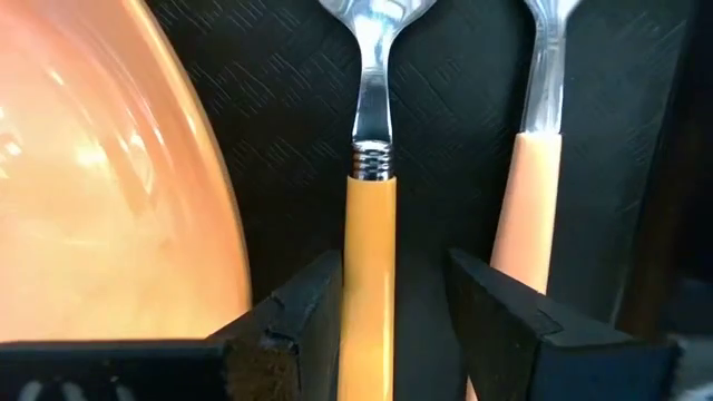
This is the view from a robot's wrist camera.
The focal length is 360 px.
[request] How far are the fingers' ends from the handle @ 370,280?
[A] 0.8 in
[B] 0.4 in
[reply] [B]
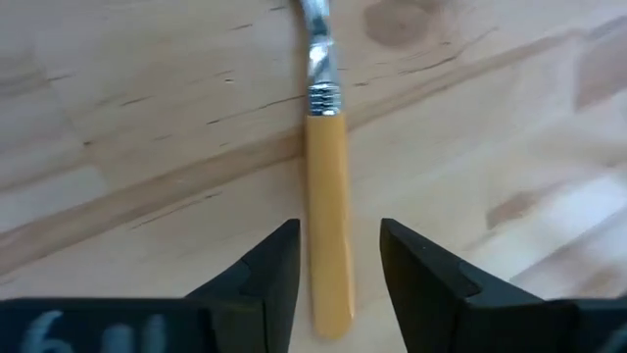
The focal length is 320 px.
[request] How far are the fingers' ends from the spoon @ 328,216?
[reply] 0.5 in
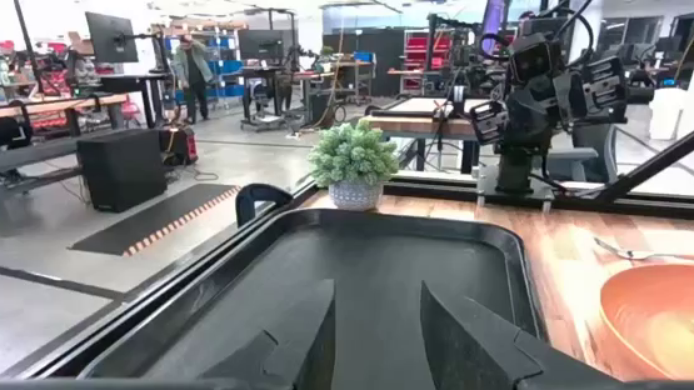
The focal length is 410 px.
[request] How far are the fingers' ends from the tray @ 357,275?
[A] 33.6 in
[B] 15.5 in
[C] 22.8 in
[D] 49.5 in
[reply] [B]
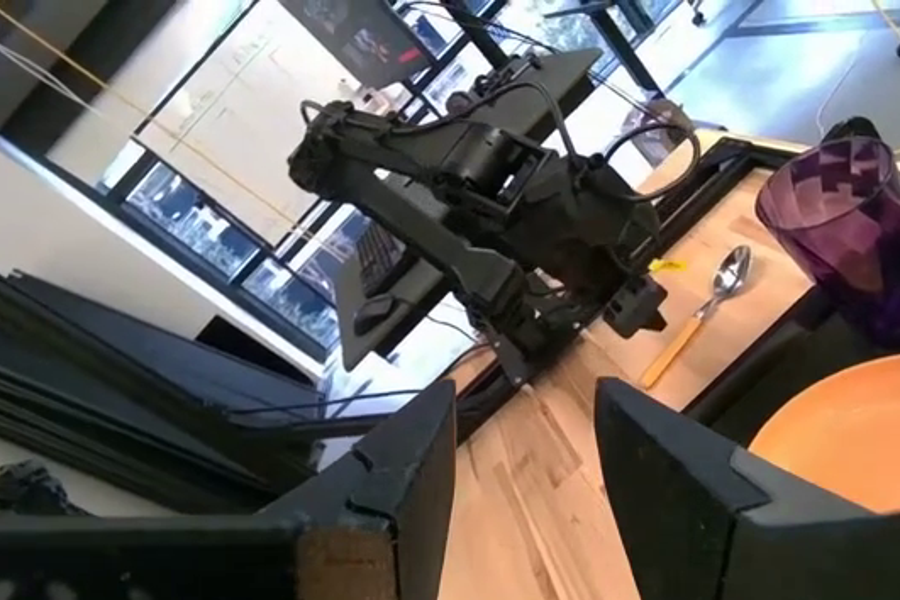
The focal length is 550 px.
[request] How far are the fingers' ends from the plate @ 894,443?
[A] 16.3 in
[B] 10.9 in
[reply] [A]
